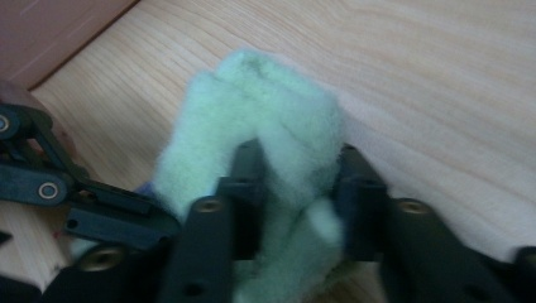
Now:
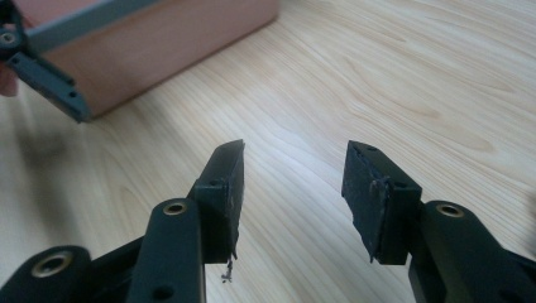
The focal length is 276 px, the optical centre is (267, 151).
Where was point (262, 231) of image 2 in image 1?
hidden
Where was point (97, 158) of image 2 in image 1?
hidden
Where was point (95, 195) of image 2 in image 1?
hidden
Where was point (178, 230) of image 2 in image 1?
on the gripper
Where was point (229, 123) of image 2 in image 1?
[192, 59]
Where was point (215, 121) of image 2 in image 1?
[174, 61]
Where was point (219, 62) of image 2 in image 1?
out of view
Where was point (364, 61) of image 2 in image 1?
out of view
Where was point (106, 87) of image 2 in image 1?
[28, 44]
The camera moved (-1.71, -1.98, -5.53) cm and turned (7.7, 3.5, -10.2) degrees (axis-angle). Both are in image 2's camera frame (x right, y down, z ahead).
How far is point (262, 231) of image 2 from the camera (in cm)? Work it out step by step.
In image 1: hidden, so can't triangulate
Depth ≈ 18.1 cm
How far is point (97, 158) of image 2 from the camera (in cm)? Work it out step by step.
In image 1: hidden, so can't triangulate
Depth ≈ 22.9 cm
